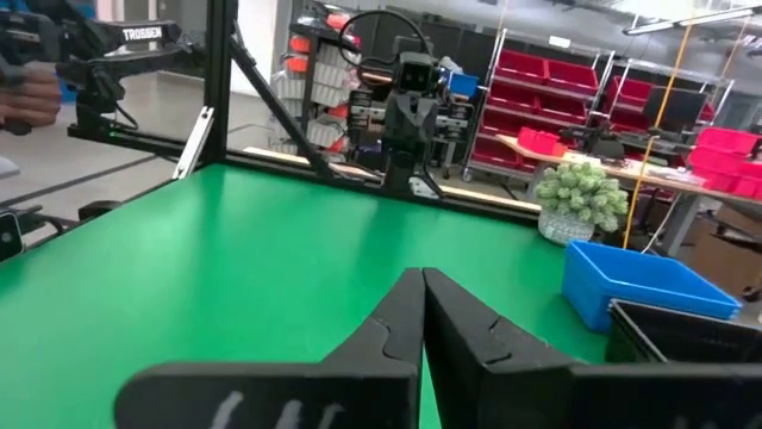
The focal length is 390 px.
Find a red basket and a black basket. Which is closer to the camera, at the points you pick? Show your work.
Red basket: pixel (569, 76), depth ~ 396.3 cm
Black basket: pixel (655, 329), depth ~ 37.6 cm
Comparison: 37.6 < 396.3
Closer: black basket
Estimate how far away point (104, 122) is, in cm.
72.3
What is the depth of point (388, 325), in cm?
7.0
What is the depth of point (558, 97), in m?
4.029
